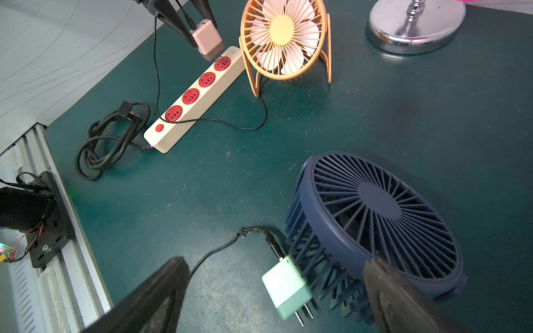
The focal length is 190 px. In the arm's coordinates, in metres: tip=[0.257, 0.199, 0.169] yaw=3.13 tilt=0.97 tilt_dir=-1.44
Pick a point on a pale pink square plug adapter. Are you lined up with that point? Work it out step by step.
Pale pink square plug adapter: at (206, 40)
Spot straight below the gripper: (297, 270)
Error right in the image ~ -0.122 m
Error up in the image ~ 0.309 m
Image right, in the arm's axes = (cos(yaw), sin(yaw)) = (cos(3.13), sin(3.13)) = (-1.000, 0.012)
Image up, in the arm's axes = (-sin(yaw), cos(yaw)) = (-0.012, -1.000)
Move = error right * image right + error up * image up = -0.122 * (-1.000, 0.012) + 0.309 * (-0.012, -1.000) = (0.118, -0.310) m
New position = tip + move = (0.257, 0.199) + (0.118, -0.310) = (0.375, -0.111) m
Length of the move = sqrt(0.118**2 + (-0.310)**2) = 0.332 m
Lined up (within 0.02 m)? 0.332 >= 0.02, so no
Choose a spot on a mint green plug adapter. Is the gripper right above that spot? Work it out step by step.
Mint green plug adapter: at (287, 288)
Spot straight below the gripper: (297, 270)
Error right in the image ~ -0.012 m
Error up in the image ~ -0.016 m
Image right, in the arm's axes = (cos(yaw), sin(yaw)) = (cos(3.13), sin(3.13)) = (-1.000, 0.012)
Image up, in the arm's axes = (-sin(yaw), cos(yaw)) = (-0.012, -1.000)
Move = error right * image right + error up * image up = -0.012 * (-1.000, 0.012) + (-0.016) * (-0.012, -1.000) = (0.012, 0.016) m
New position = tip + move = (0.257, 0.199) + (0.012, 0.016) = (0.269, 0.215) m
Length of the move = sqrt(0.012**2 + 0.016**2) = 0.02000 m
Lined up (within 0.02 m)? 0.02000 >= 0.02, so no
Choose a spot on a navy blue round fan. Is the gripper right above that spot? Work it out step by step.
Navy blue round fan: at (378, 207)
Spot straight below the gripper: (297, 270)
Error right in the image ~ 0.078 m
Error up in the image ~ 0.045 m
Image right, in the arm's axes = (cos(yaw), sin(yaw)) = (cos(3.13), sin(3.13)) = (-1.000, 0.012)
Image up, in the arm's axes = (-sin(yaw), cos(yaw)) = (-0.012, -1.000)
Move = error right * image right + error up * image up = 0.078 * (-1.000, 0.012) + 0.045 * (-0.012, -1.000) = (-0.079, -0.044) m
New position = tip + move = (0.257, 0.199) + (-0.079, -0.044) = (0.178, 0.155) m
Length of the move = sqrt((-0.079)**2 + (-0.044)**2) = 0.090 m
Lined up (within 0.02 m)? 0.090 >= 0.02, so no
